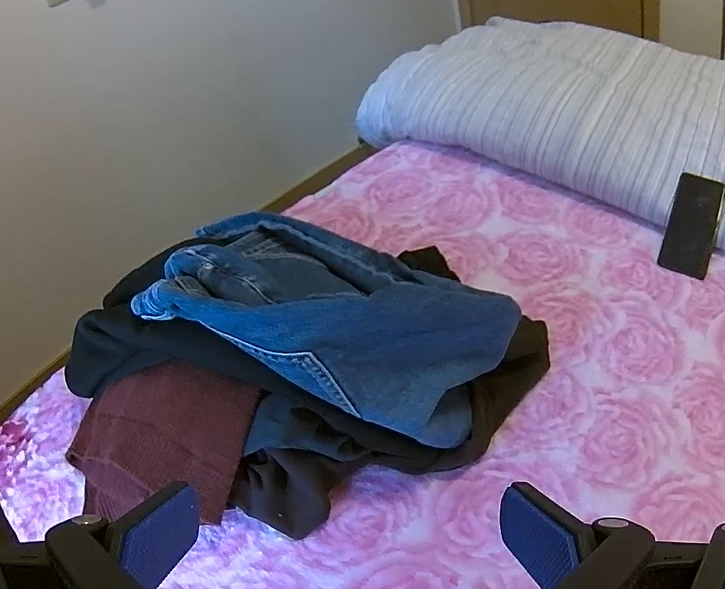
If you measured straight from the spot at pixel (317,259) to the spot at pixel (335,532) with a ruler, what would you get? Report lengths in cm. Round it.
30 cm.
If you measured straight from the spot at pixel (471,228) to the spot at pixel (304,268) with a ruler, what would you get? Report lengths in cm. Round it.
38 cm.
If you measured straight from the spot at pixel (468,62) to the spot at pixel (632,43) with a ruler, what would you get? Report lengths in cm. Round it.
38 cm.
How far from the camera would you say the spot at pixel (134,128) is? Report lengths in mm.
1629 mm.
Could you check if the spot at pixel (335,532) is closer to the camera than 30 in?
Yes.
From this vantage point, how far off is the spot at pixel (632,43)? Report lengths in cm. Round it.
104 cm.
